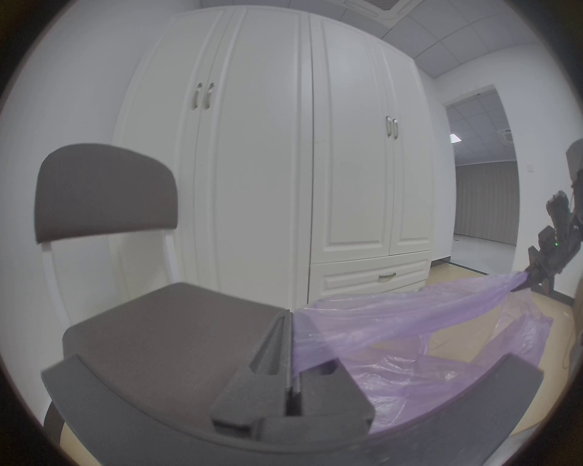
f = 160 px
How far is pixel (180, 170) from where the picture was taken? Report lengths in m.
0.430

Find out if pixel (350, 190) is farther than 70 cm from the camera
No

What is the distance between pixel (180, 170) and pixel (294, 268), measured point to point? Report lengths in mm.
517

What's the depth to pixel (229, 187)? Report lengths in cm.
47.4

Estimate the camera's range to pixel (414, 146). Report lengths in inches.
24.1

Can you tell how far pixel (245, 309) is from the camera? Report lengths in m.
0.300

